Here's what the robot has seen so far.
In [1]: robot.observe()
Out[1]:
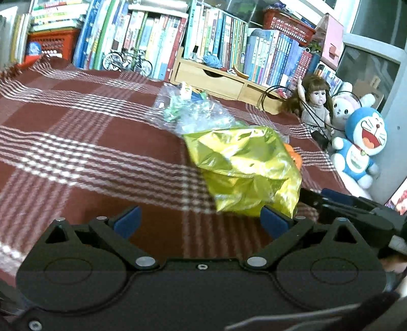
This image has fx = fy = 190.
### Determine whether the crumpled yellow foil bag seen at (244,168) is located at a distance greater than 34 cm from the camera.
No.

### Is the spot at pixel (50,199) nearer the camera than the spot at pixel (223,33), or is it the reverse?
The spot at pixel (50,199).

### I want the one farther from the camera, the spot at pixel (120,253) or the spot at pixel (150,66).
The spot at pixel (150,66).

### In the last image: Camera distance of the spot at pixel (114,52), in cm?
51.8 cm.

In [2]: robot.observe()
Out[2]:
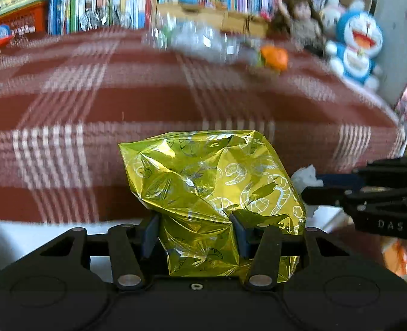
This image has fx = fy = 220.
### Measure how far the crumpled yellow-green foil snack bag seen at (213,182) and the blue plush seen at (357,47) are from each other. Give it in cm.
67.9 cm.

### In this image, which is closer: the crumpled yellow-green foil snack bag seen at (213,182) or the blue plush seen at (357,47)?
The crumpled yellow-green foil snack bag.

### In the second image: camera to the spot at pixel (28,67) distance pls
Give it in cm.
29.3 cm.

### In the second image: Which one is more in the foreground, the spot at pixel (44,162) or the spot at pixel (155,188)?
The spot at pixel (155,188).

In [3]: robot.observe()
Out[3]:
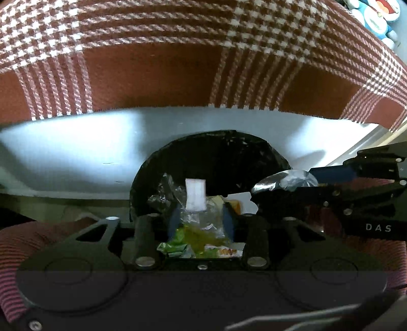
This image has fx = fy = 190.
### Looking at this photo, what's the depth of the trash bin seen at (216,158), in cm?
36.4 cm.

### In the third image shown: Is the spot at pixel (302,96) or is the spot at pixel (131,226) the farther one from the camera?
The spot at pixel (302,96).

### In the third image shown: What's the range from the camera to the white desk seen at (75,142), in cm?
30.2 cm.

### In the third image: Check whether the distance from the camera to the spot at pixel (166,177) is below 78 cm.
Yes.

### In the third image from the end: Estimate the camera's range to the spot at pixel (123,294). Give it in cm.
4.2 cm.

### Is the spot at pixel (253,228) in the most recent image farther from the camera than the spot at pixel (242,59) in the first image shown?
No.

